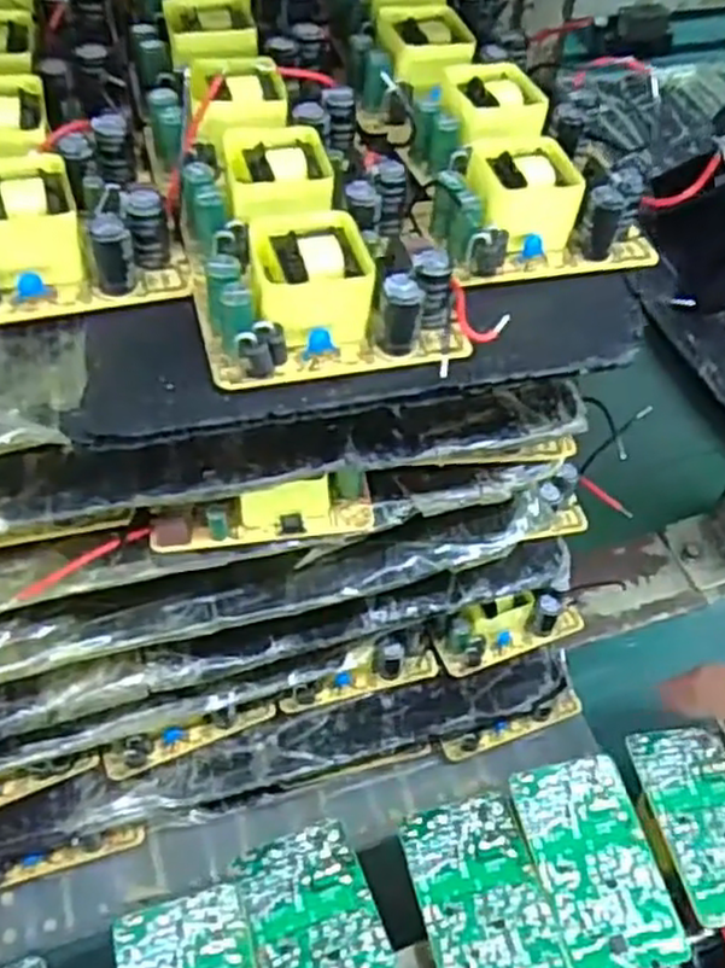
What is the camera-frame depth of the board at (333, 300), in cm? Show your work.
Edge pixels: (205, 350), (510, 319)
Actual size parallel to the image plane: about 7.5 cm
Size in the image = sqrt((510 - 205)^2 + (350 - 319)^2) = 307 px
Focal length: about 870 px
Depth = focal length * actual size / size in the image = 870 * 7.5 / 307 = 21.3 cm
